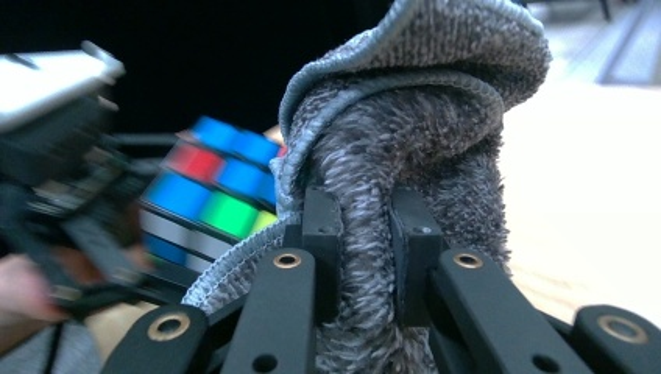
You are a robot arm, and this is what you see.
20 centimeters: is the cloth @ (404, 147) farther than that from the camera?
No.
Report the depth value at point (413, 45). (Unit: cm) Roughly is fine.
9 centimeters.
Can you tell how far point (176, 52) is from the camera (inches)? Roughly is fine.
29 inches.
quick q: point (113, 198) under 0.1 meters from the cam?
No.
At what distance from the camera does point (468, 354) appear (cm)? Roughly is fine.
6 centimeters.
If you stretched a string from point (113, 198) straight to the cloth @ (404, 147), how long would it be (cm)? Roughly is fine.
16 centimeters.
